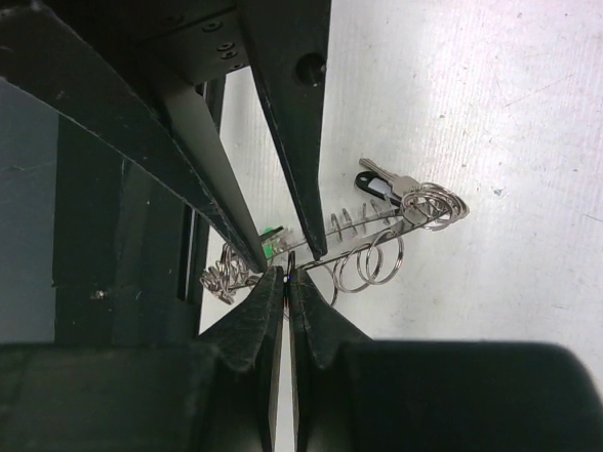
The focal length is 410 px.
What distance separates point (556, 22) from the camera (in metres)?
0.277

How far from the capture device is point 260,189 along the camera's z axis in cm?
33.3

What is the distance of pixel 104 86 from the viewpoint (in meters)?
0.088

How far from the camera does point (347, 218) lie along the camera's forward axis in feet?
1.039

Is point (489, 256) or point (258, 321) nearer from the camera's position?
point (258, 321)

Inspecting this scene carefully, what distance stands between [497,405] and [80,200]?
405mm

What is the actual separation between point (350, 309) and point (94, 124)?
26.4 cm

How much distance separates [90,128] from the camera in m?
0.098

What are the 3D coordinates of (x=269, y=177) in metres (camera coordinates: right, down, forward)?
(-0.026, -0.039, 0.331)

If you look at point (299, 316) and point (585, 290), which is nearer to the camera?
point (299, 316)

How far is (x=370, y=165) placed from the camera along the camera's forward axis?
310 mm

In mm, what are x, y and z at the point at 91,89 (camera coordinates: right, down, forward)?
(-46, -30, 88)

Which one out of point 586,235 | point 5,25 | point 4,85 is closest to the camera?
point 5,25

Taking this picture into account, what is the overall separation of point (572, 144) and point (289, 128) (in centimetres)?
25.9

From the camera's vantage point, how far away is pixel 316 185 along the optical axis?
5.18 inches

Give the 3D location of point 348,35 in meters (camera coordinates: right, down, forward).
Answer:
(0.035, -0.145, 0.306)

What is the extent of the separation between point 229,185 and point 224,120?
205mm

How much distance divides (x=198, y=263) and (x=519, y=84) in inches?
11.29

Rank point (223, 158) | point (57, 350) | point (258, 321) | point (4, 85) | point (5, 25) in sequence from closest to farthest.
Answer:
point (57, 350) → point (5, 25) → point (258, 321) → point (223, 158) → point (4, 85)

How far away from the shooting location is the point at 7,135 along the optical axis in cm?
37.8

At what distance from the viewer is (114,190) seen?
36.0 centimetres

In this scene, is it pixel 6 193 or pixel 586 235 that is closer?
pixel 586 235

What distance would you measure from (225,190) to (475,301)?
242 millimetres
